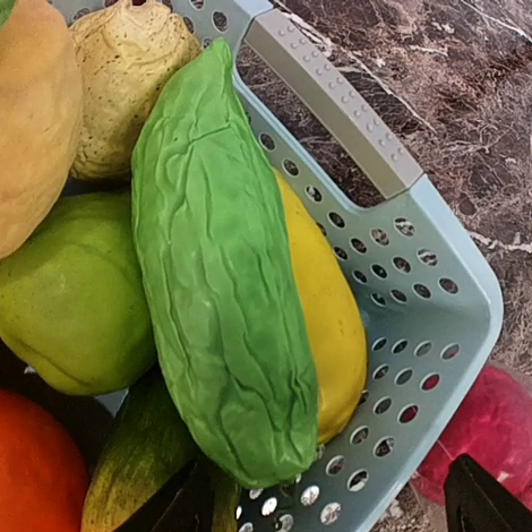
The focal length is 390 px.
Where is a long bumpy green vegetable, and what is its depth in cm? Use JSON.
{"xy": [211, 234], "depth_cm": 8.9}
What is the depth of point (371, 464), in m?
0.121
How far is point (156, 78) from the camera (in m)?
0.104
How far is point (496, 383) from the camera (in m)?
0.170
